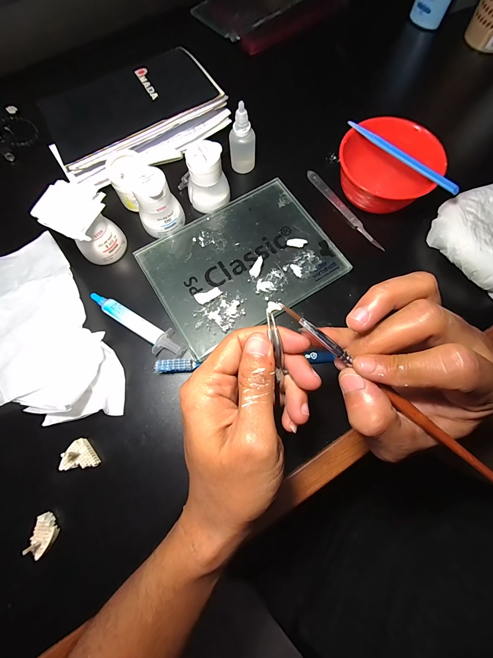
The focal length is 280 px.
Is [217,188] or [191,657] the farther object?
[191,657]

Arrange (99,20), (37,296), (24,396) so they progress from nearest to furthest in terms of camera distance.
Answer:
1. (24,396)
2. (37,296)
3. (99,20)

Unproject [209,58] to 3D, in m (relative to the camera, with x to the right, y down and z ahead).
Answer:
(-0.057, -0.420, 0.428)

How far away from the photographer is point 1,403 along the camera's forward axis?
10.29 inches

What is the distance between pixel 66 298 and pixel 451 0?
67.6 cm

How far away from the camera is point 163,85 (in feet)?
1.16

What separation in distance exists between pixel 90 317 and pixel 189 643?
1014 millimetres

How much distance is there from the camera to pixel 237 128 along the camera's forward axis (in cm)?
31.0

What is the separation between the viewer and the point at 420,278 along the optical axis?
0.15 meters

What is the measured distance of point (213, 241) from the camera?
1.039 ft

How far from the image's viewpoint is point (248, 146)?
33.9 centimetres

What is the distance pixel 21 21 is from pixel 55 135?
25.7 centimetres

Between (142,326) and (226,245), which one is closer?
(142,326)

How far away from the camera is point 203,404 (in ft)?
0.51

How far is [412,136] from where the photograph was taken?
0.31 m

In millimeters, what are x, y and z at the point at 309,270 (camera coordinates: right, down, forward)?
(71, -65, 306)

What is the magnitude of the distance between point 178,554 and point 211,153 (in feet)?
1.11

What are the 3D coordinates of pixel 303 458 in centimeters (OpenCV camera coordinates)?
(5.3, 12.1, 25.7)

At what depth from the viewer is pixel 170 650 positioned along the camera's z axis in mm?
165

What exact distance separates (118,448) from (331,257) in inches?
11.85

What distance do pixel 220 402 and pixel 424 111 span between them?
675mm

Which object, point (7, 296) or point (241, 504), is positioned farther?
point (7, 296)

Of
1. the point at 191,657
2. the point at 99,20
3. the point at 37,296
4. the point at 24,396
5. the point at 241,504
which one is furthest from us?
the point at 191,657
